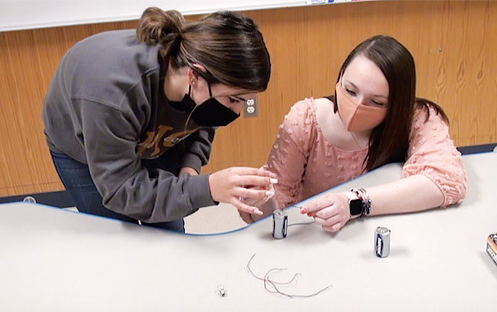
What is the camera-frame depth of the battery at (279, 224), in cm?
103.9
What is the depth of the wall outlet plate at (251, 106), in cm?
252.1
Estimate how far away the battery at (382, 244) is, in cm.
96.3
